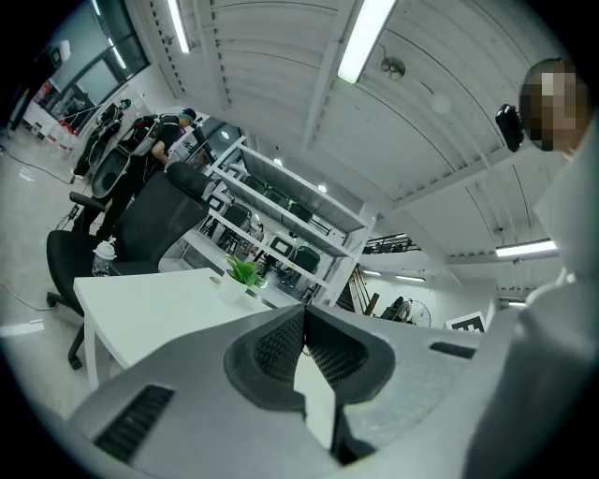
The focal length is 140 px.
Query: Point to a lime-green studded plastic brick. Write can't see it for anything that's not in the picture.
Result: can't see it
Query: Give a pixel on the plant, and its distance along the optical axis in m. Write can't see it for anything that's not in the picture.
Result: (242, 273), 0.4 m
